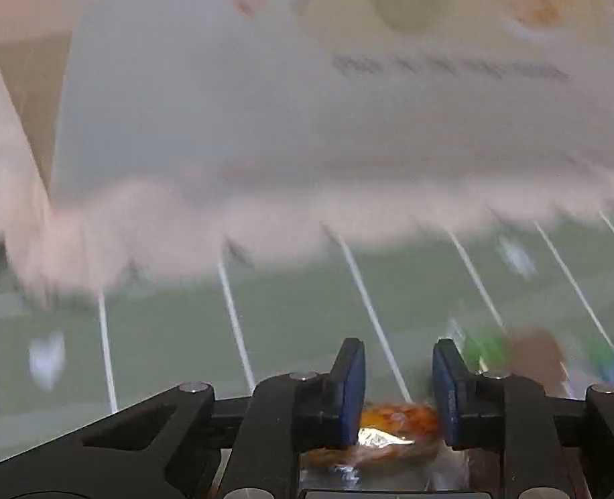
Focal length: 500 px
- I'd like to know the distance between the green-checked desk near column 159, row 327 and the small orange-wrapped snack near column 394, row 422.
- 88mm
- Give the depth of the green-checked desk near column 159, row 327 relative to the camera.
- 171mm
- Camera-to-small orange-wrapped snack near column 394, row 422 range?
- 130mm
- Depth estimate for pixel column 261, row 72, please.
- 182mm
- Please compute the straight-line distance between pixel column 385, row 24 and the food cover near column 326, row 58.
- 28mm
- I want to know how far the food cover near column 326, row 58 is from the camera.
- 186mm
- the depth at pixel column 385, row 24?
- 185mm
